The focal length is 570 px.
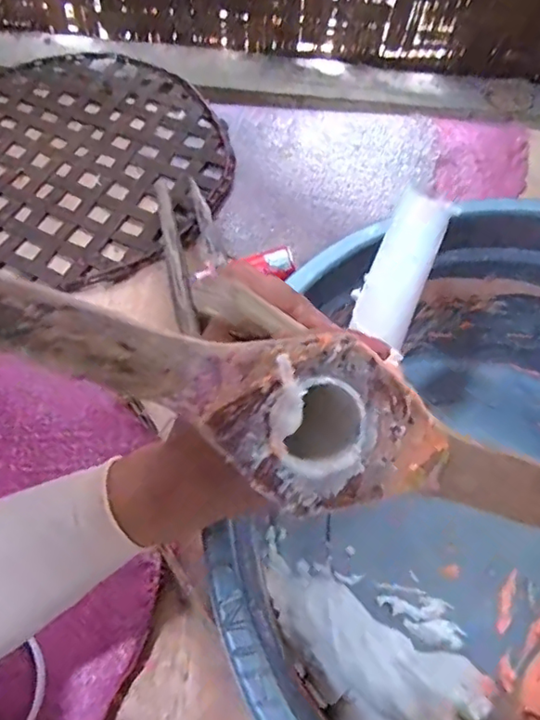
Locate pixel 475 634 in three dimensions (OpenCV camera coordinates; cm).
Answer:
(15.1, 20.0, 45.3)

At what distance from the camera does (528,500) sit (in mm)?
260

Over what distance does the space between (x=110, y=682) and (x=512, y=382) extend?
0.410 metres

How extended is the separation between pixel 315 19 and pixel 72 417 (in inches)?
24.93

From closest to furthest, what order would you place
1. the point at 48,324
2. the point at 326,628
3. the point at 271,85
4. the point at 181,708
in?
the point at 48,324
the point at 326,628
the point at 181,708
the point at 271,85

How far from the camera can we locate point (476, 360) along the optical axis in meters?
0.541

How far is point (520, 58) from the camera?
2.558 ft

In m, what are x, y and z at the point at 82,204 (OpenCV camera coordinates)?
(-0.213, -0.176, 0.622)

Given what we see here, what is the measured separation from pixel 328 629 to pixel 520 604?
8.47 inches

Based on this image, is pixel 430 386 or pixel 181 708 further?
pixel 430 386

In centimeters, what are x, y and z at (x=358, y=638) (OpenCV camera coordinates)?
(4.5, 14.2, 31.1)

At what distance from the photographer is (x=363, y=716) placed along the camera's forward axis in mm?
350

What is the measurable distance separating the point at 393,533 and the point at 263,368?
1.045 ft

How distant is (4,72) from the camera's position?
74.7 cm

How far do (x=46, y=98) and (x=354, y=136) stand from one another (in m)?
0.410

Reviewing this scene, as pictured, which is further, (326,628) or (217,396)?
(326,628)

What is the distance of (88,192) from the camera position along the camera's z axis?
63.2 cm

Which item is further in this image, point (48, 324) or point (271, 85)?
point (271, 85)

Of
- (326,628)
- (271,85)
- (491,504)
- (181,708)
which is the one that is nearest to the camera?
(491,504)

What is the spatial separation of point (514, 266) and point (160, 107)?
0.485m

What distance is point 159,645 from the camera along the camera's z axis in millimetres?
432

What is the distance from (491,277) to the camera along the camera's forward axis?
0.470m

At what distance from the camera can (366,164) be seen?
0.676 metres
